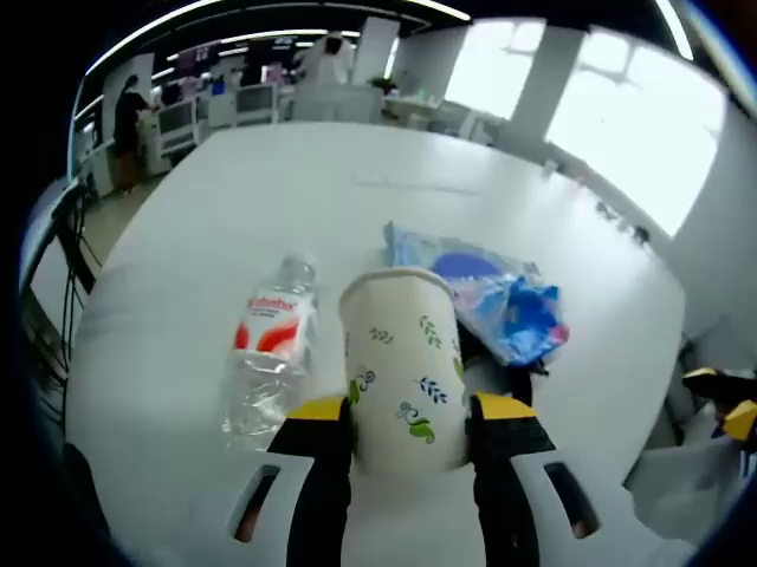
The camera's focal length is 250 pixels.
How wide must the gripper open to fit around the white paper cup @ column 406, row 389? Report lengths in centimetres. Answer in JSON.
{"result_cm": 4.6}
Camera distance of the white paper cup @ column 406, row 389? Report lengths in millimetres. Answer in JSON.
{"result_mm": 85}
